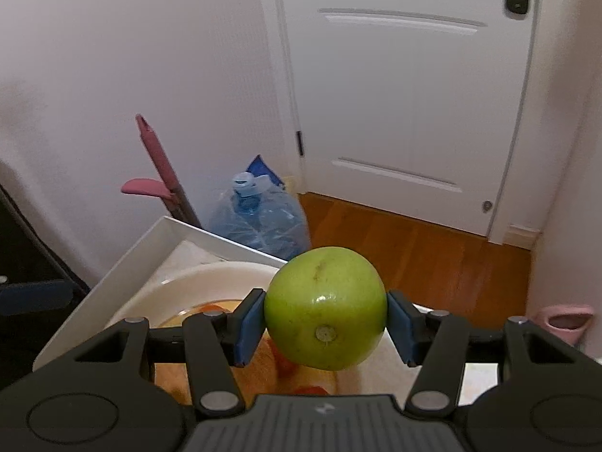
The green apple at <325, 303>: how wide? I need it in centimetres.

about 4.3 cm

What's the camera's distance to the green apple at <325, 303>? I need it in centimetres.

about 11.2 cm

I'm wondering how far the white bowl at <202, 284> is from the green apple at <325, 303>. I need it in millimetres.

about 186 mm

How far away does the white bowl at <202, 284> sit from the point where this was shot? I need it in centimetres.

about 26.9 cm

